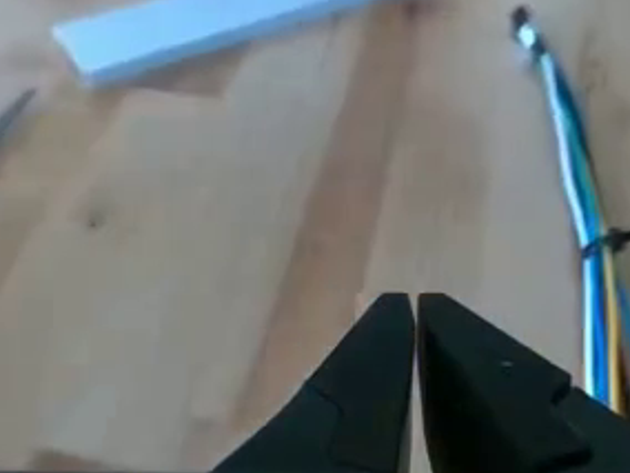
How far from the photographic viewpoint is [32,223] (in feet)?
0.961

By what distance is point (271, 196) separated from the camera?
0.987 ft

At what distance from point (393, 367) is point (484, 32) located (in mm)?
341

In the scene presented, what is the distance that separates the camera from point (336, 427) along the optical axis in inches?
2.57

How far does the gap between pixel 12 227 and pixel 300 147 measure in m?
0.124

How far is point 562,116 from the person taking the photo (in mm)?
323

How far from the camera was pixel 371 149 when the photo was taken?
1.049 ft

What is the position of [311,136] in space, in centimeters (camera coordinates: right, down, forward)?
(-0.1, -4.6, 32.6)

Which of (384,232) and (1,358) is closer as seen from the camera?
(1,358)

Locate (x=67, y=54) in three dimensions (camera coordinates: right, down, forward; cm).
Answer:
(-12.8, -9.5, 37.2)

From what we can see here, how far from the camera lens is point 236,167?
31.3 cm

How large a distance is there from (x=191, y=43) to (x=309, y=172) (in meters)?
0.109

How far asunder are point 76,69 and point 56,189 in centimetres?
8.7

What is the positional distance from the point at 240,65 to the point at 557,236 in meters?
0.180

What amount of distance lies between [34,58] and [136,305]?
7.01 inches

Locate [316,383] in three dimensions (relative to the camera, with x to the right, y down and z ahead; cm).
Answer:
(0.0, 1.5, 7.5)

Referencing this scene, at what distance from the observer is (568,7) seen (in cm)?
40.1

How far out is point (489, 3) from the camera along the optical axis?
40.4 cm

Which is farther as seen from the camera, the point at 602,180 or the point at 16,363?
the point at 602,180

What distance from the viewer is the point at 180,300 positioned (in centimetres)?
26.6

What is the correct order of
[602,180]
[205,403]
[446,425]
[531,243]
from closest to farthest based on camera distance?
[446,425] → [205,403] → [531,243] → [602,180]

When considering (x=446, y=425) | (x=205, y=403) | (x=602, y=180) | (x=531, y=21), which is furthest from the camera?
(x=531, y=21)

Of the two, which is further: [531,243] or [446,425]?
[531,243]
